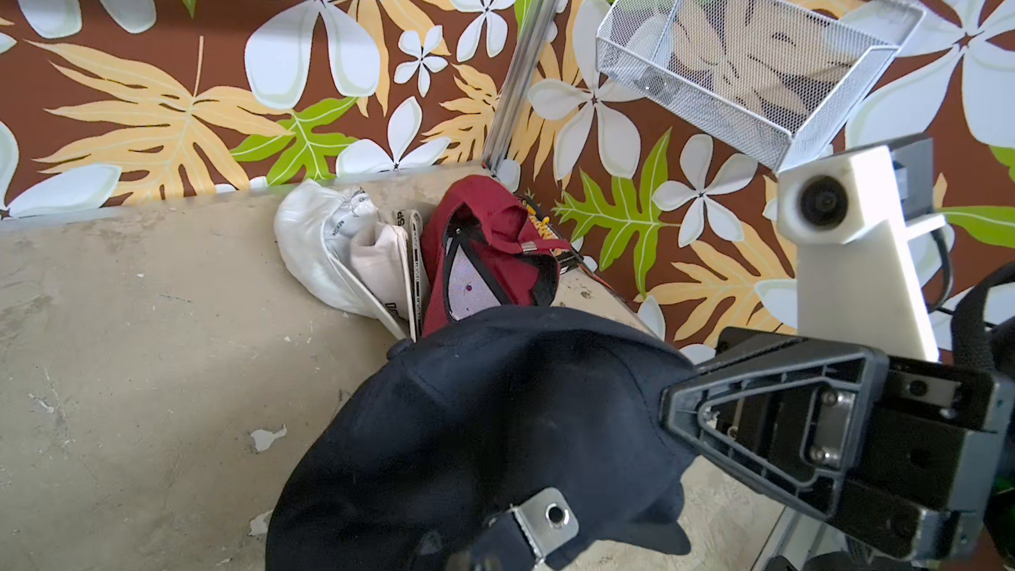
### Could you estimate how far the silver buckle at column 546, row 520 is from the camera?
5 in

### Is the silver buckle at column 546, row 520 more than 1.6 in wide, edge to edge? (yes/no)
no

